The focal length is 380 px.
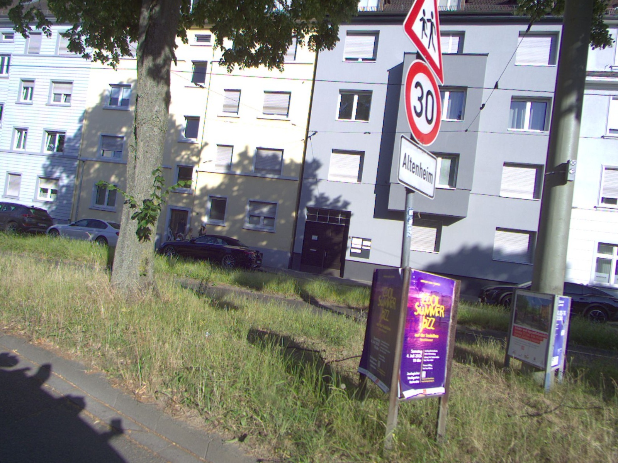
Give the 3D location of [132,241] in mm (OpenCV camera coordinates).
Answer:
(-2666, 146, 5696)

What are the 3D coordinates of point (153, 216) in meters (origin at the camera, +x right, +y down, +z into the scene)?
(-2.09, -0.19, 5.08)

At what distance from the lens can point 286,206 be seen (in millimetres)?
20923

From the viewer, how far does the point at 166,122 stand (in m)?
5.94

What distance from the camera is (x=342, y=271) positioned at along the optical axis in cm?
2025

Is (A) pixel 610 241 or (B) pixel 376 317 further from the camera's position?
(A) pixel 610 241

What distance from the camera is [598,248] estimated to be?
17877 millimetres

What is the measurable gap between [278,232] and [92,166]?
12.7 m

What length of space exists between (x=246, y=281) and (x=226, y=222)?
10958 mm

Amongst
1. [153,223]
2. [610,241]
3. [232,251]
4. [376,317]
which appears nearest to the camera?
[153,223]

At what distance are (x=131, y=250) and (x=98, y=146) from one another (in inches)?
843

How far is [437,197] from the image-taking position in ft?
9.25

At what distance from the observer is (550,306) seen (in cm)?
470

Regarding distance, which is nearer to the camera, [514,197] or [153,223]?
[153,223]

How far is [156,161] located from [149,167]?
147 millimetres

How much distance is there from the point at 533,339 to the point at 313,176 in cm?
1649

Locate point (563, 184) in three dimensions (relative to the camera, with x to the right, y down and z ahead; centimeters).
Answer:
(319, -57, 486)

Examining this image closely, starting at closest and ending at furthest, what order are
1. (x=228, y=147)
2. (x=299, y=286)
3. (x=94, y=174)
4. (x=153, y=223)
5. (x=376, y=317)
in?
(x=153, y=223) → (x=376, y=317) → (x=299, y=286) → (x=228, y=147) → (x=94, y=174)

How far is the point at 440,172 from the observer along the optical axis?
2.91 m

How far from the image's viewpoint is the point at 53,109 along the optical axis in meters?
24.5

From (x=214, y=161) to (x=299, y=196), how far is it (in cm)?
548

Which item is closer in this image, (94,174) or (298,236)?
(298,236)

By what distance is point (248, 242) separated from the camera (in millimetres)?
21231
